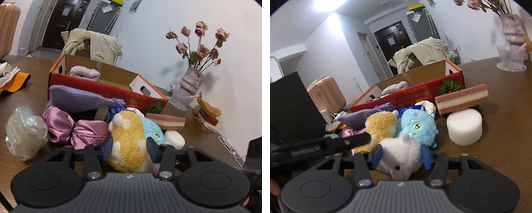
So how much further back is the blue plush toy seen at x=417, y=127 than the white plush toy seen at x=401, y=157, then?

6.2 centimetres

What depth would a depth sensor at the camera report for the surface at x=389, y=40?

401.5 centimetres

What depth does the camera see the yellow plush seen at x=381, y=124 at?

20.3 centimetres

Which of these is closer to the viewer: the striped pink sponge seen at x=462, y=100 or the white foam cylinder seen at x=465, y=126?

the white foam cylinder

